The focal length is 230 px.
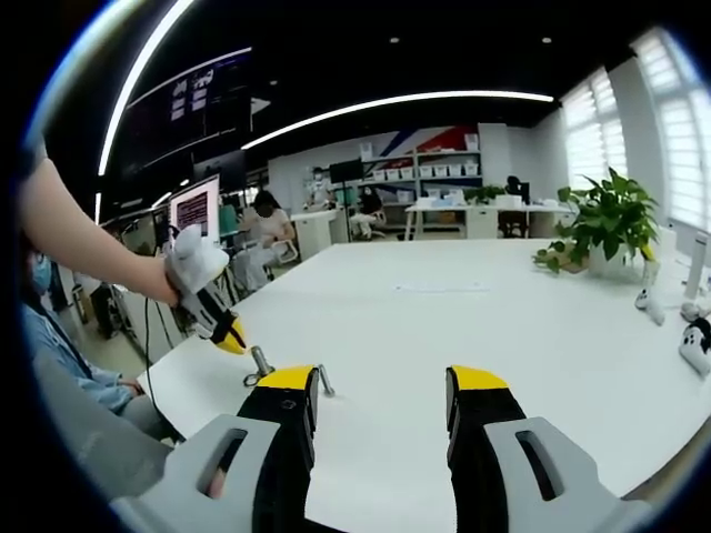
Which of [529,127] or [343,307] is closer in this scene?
[343,307]

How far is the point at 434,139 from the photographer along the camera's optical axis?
5.007 metres

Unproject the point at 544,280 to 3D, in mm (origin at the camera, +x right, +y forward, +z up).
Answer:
(517, 581, -47)

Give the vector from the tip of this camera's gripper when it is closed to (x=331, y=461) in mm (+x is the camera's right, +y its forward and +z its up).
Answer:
(-63, 73, -175)

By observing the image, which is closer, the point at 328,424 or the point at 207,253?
the point at 207,253

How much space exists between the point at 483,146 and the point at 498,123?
29.57 inches

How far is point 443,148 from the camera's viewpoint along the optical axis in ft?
16.370

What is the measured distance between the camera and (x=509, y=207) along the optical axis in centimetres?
270.8

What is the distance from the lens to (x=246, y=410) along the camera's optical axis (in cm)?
6.4

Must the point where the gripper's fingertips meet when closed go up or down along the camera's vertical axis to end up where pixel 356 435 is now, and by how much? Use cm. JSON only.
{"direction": "down", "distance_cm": 16.0}

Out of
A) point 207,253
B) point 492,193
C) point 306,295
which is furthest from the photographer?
point 492,193

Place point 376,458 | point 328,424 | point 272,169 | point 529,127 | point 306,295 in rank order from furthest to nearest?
point 272,169 > point 529,127 > point 306,295 > point 328,424 > point 376,458

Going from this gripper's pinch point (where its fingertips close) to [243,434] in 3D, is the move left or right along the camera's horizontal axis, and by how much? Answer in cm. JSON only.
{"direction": "left", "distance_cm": 5.2}

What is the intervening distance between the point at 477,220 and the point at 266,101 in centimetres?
373.3

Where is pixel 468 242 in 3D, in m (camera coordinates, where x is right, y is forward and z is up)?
(0.451, 1.078, 0.109)

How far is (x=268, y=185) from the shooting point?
6.019 meters

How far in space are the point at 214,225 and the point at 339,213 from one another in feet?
12.715

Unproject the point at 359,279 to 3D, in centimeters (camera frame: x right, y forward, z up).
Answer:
(-5.2, 77.0, -4.7)

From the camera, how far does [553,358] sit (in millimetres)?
295

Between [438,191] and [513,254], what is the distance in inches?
191.35

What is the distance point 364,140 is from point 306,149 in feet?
5.322

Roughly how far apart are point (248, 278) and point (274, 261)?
37.8 centimetres

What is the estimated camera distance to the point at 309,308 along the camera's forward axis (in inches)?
23.84

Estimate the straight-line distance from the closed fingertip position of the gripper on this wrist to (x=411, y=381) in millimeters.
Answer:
237

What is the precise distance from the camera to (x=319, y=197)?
16.190ft

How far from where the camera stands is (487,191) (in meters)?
3.113

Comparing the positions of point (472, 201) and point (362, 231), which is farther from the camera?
point (362, 231)
